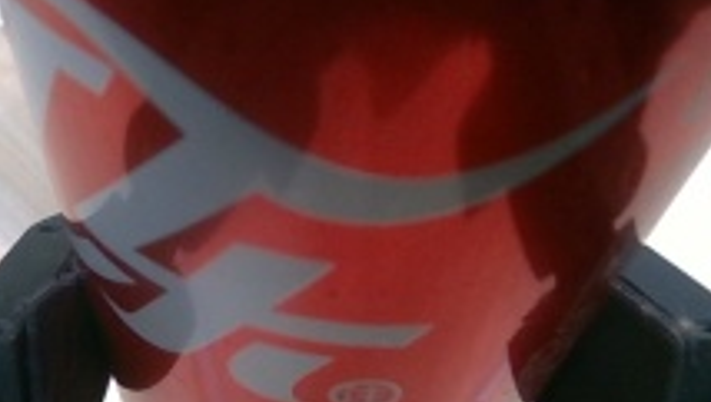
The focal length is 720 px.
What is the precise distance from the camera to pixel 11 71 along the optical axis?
28.5cm

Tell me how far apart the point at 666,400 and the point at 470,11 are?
0.176 ft

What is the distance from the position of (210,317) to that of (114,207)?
1.2 cm

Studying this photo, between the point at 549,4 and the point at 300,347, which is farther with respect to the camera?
the point at 300,347

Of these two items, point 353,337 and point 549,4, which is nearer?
point 549,4

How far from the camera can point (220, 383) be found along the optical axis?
67 mm

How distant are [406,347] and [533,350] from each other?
0.66 inches

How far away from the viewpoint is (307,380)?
6.4 centimetres

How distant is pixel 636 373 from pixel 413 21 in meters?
0.056

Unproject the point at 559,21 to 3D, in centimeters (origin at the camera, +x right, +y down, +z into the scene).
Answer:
(1.1, -0.9, 4.0)

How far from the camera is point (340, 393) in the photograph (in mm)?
65

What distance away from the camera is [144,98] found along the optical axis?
45 mm

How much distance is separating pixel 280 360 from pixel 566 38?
0.036 m

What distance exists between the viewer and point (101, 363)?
86mm

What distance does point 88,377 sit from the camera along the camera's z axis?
0.274 feet

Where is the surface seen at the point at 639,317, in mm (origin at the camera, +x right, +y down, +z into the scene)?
(29, 12, 78)

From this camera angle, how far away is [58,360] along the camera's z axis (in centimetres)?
7.5

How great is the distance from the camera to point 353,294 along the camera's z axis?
0.180ft

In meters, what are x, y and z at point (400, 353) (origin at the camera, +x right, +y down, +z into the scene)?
(0.004, 0.013, 0.061)
